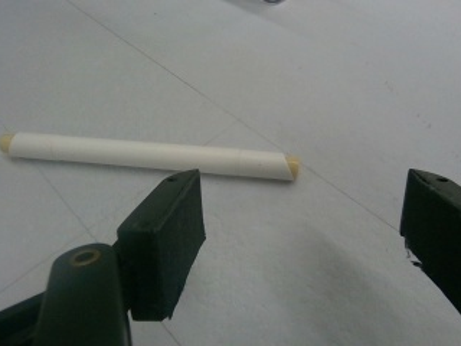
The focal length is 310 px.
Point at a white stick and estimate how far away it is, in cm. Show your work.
Position in the image: (226, 162)
Edges: (147, 168), (149, 143)
Apparent size = √((149 - 147)² + (168 - 143)²) = 25 px
Real size ≈ 1.2 cm
Depth = focal length · real size / apparent size = 310 · 1.2 / 25 = 14.9 cm
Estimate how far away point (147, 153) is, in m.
0.15
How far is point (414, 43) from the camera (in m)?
0.23
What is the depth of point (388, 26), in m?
0.24
